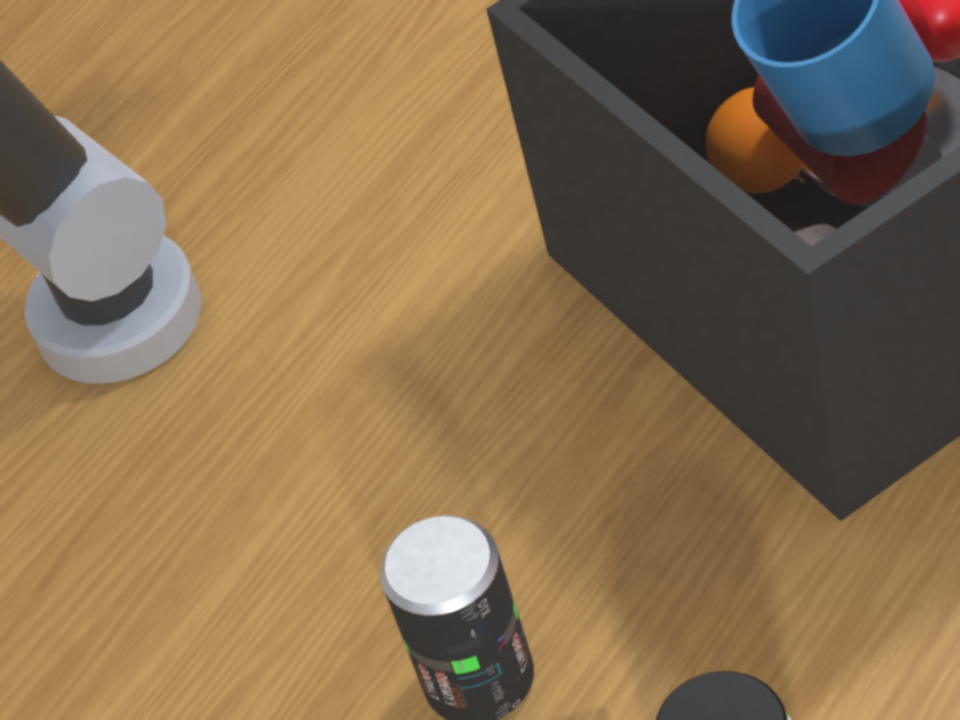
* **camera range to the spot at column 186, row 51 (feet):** 5.9
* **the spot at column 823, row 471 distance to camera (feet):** 4.6
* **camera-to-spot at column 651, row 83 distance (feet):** 5.0
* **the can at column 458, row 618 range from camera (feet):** 4.2
